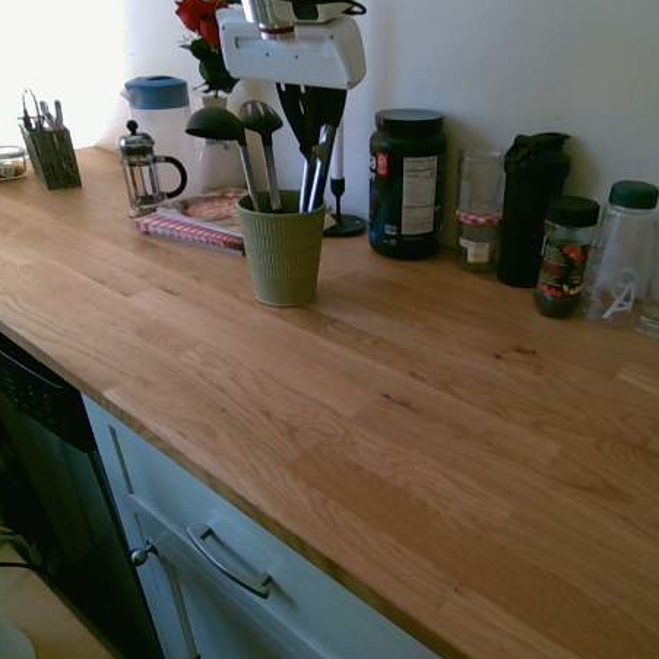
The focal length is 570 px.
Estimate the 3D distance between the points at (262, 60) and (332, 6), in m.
0.134
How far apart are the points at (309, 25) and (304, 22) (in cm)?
0.6
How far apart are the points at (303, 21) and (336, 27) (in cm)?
3.8
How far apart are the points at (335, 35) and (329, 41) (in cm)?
1.3
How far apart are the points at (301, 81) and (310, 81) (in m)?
0.014
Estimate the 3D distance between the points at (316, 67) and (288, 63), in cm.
4.1
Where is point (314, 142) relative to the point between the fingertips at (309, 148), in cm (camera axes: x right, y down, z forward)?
0.9, -0.6, -0.7
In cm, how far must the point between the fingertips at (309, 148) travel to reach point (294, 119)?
4.8
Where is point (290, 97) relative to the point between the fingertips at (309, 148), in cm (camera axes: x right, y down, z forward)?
-1.9, -4.8, -5.7
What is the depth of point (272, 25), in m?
0.662
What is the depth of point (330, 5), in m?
0.635
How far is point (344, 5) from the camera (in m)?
0.650
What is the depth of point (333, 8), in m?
0.638
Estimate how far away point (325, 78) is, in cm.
70.1
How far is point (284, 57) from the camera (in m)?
0.711
